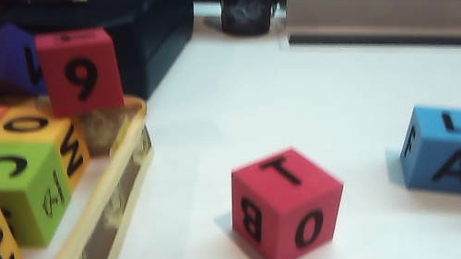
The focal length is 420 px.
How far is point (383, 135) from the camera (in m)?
0.40
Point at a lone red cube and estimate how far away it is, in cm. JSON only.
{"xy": [285, 208], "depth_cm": 23.8}
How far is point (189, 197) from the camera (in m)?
0.32
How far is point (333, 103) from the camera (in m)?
0.46
